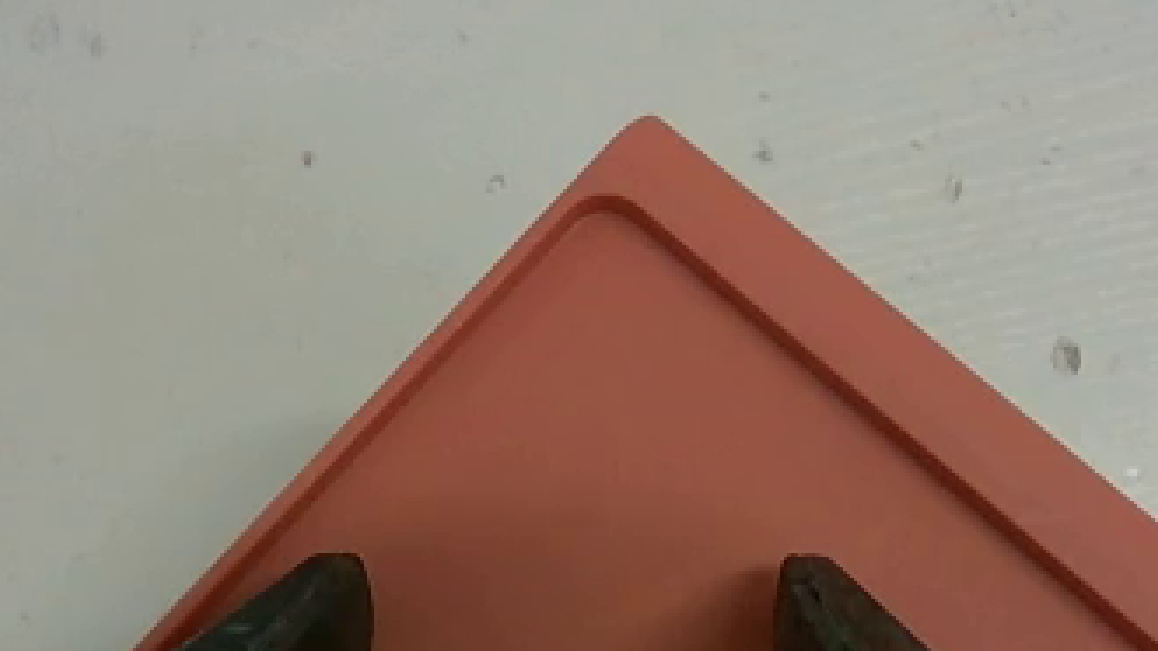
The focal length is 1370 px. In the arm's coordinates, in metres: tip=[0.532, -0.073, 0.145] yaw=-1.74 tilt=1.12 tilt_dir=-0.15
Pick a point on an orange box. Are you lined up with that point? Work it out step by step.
Orange box: at (641, 365)
Spot straight below the gripper: (569, 596)
Error right in the picture: about 0.009 m
Error up in the picture: about 0.027 m
Picture right, in the arm's axes = (cos(yaw), sin(yaw)) = (cos(-1.74), sin(-1.74)) = (-0.168, -0.986)
Picture up, in the arm's axes = (-sin(yaw), cos(yaw)) = (0.986, -0.168)
Move = error right * picture right + error up * picture up = 0.009 * (-0.168, -0.986) + 0.027 * (0.986, -0.168) = (0.025, -0.013) m
Goal = tip + move = (0.532, -0.073) + (0.025, -0.013) = (0.557, -0.086) m
Distance to move = sqrt(0.025^2 + (-0.013)^2) = 0.028 m
Lined up (within 0.02 m)? 0.028 >= 0.02, so no
